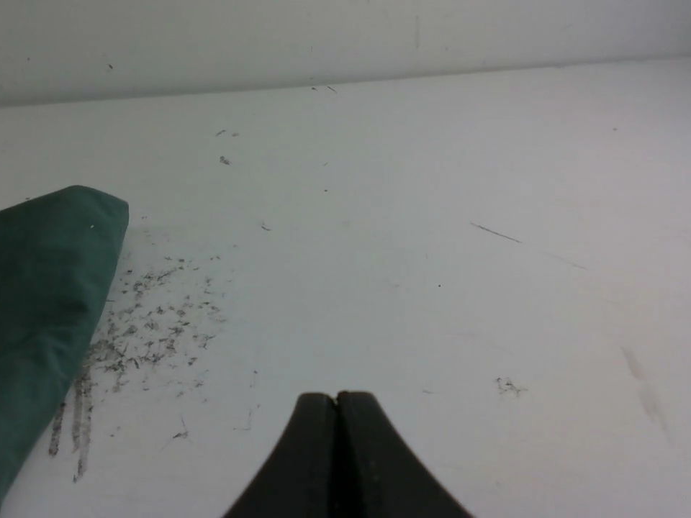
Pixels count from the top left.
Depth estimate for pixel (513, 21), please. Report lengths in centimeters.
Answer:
That's 73.6 cm.
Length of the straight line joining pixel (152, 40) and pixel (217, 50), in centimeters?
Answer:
The distance is about 7.1 cm.
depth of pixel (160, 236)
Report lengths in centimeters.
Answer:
Close to 46.6 cm.
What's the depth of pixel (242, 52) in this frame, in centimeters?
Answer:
I'd estimate 72.7 cm.
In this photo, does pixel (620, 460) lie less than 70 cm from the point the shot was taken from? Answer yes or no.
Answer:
Yes.
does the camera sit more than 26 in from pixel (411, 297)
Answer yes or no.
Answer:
No.
